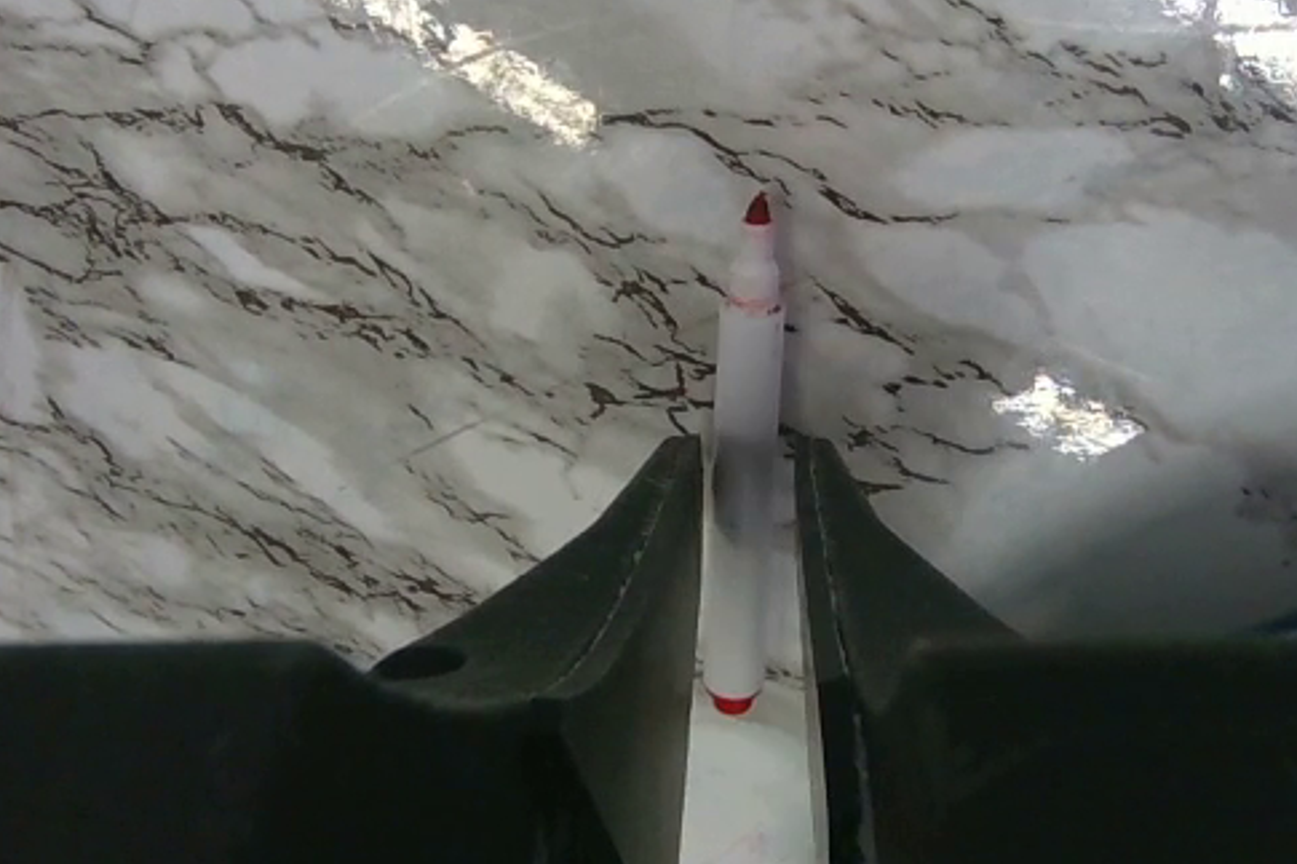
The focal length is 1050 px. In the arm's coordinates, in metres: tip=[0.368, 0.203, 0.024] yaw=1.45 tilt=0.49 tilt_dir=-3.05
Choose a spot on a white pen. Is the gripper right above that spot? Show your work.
White pen: at (750, 319)
Spot straight below the gripper: (750, 454)
Error right in the image ≈ 0.000 m
Error up in the image ≈ 0.021 m
Image right, in the arm's axes = (cos(yaw), sin(yaw)) = (cos(1.45), sin(1.45)) = (0.121, 0.993)
Image up, in the arm's axes = (-sin(yaw), cos(yaw)) = (-0.993, 0.121)
Move = error right × image right + error up × image up = 0.000 × (0.121, 0.993) + 0.021 × (-0.993, 0.121) = (-0.021, 0.003) m
Target = tip + move = (0.368, 0.203) + (-0.021, 0.003) = (0.347, 0.206) m
Length of the move = √((-0.021)² + 0.003²) = 0.021 m
Lined up (within 0.02 m)? 0.021 ≥ 0.02, so no
